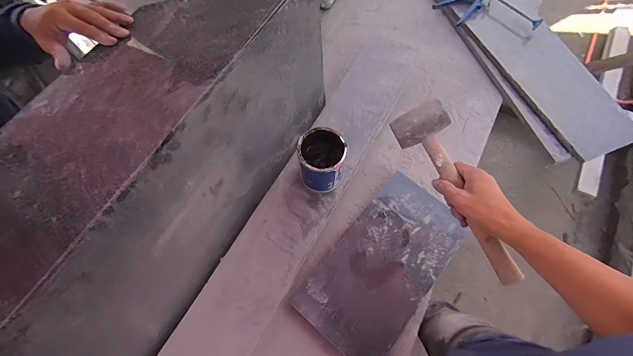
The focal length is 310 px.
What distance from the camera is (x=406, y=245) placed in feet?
2.378

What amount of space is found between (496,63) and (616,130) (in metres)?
0.350

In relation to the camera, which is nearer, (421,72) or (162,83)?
(162,83)

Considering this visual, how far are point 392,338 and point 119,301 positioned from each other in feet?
1.661

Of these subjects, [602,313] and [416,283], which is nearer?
[602,313]

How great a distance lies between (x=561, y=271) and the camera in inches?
16.16

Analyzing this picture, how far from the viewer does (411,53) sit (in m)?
0.903

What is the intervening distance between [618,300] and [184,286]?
2.159 feet

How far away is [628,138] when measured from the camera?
2.584 ft

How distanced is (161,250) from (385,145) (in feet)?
1.987

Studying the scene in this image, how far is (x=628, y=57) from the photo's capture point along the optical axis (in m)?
1.268

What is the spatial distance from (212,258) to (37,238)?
344 mm

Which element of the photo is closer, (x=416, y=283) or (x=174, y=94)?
(x=174, y=94)

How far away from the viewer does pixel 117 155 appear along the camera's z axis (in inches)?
15.69

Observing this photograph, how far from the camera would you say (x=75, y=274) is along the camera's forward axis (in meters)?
0.370

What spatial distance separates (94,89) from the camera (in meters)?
0.451

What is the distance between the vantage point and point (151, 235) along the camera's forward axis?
0.464 meters

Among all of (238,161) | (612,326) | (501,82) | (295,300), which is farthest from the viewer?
(501,82)

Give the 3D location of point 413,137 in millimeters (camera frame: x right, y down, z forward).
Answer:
(173, -73, 551)

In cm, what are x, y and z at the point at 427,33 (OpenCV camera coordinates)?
(37.4, -48.6, 103.7)

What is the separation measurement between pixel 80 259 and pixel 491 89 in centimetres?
104.7

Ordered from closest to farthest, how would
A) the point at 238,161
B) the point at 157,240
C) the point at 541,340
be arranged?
the point at 157,240 < the point at 238,161 < the point at 541,340

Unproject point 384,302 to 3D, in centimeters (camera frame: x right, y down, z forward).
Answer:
(14.7, 26.8, 67.6)
